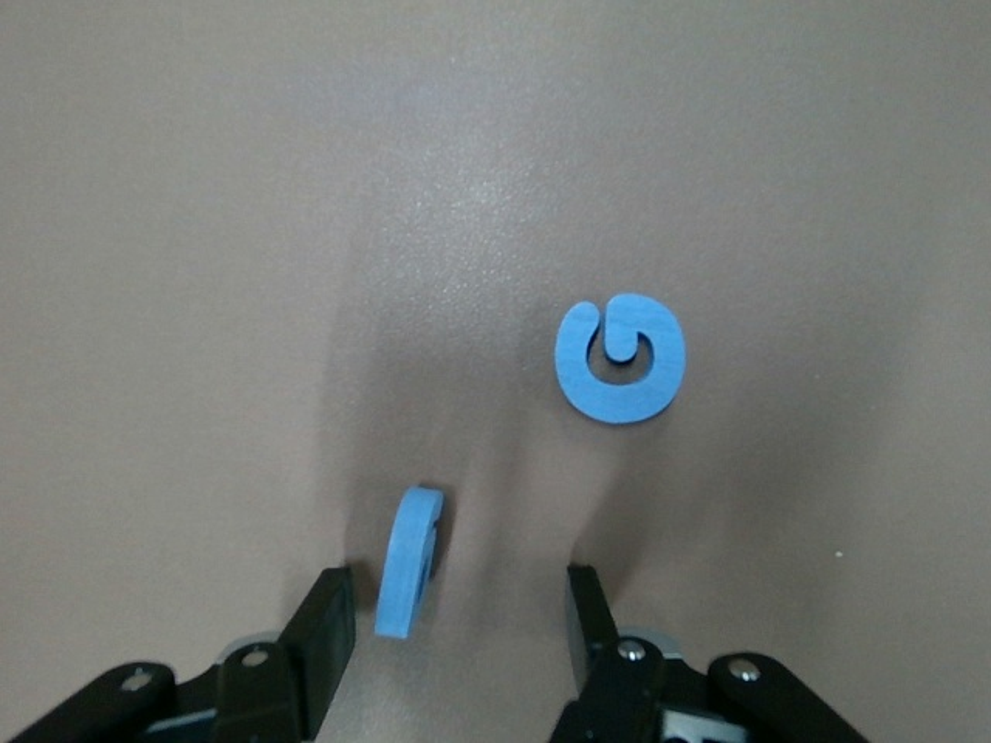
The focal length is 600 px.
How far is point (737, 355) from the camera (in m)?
0.149
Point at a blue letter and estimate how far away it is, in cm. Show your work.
Location: (411, 562)
Edge pixels: (394, 638), (422, 486)
Size in the image = √((422 - 394)² + (638 - 486)²) = 155 px
True size ≈ 3.5 cm
Depth = focal length · true size / size in the image = 600 · 3.5 / 155 = 13.5 cm
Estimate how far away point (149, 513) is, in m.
0.161
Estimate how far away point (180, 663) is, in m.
0.162
